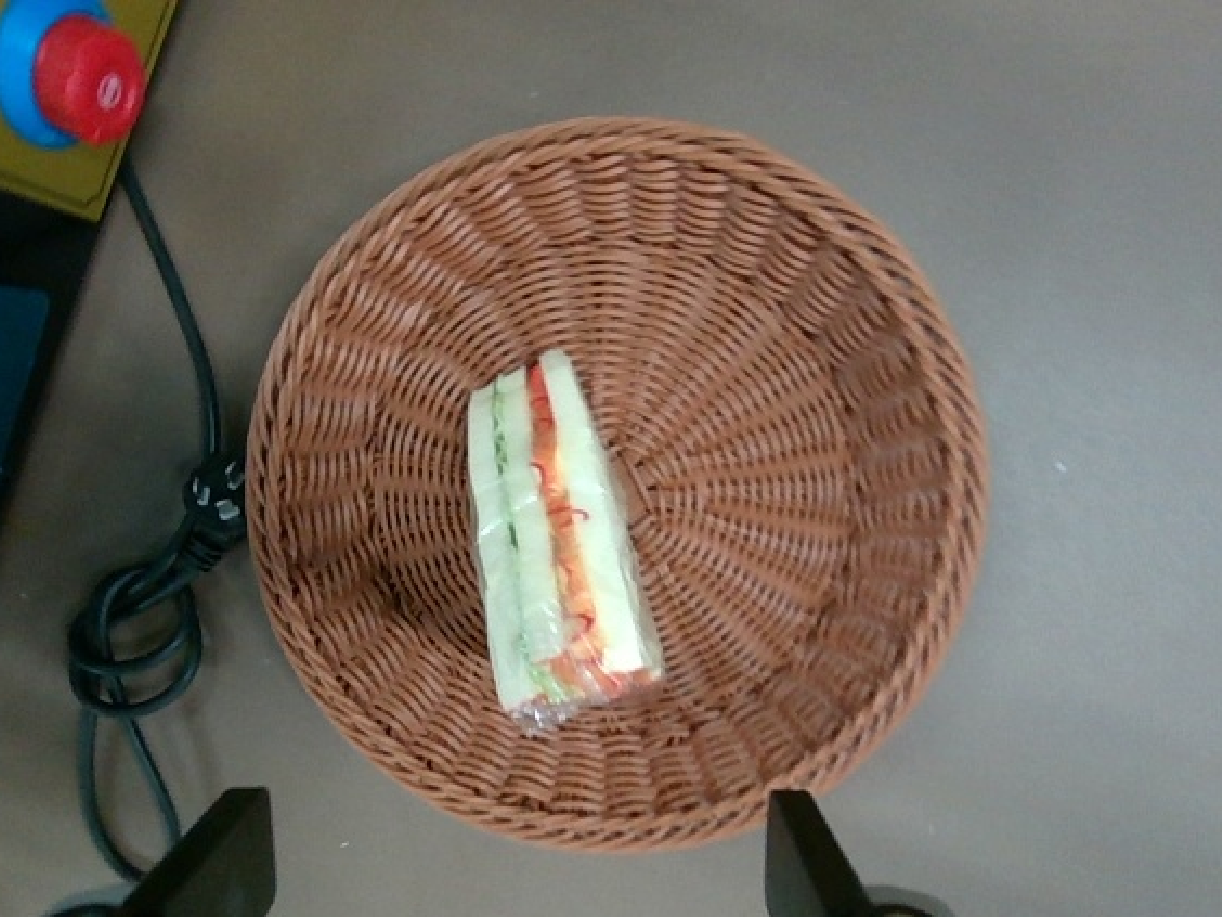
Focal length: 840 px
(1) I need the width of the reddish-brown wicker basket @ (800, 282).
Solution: Probably around 289 millimeters.
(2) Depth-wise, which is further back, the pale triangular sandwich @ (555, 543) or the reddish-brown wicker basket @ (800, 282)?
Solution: the reddish-brown wicker basket
